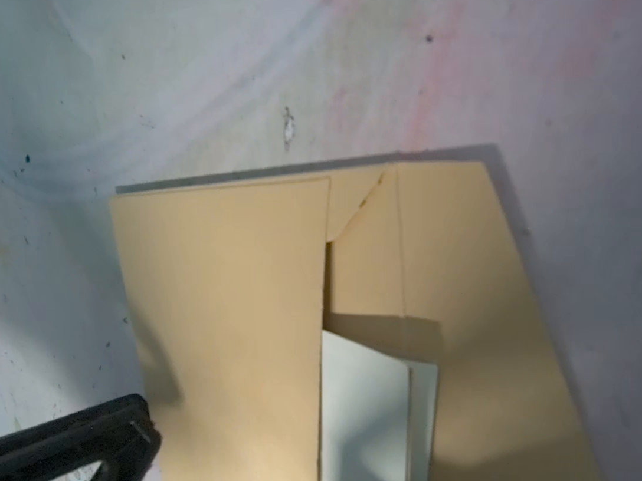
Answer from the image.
Query: How far is point (437,273) to the letter @ (364,445)? No need to be exact.
Result: The distance is about 4 centimeters.
Query: What is the distance between the camera and the letter @ (364,445)? No need to be exact.
Result: Somewhere near 9 centimeters.
Query: What's the z-distance of point (316,424) from the camera? No need to be exact.
Result: Around 10 centimeters.
Query: depth from camera for point (81,218)
No need to be exact.
Result: Approximately 17 centimeters.
Query: What depth would a depth sensor at the camera report for point (437,273)? No need to be exact.
Result: About 8 centimeters.
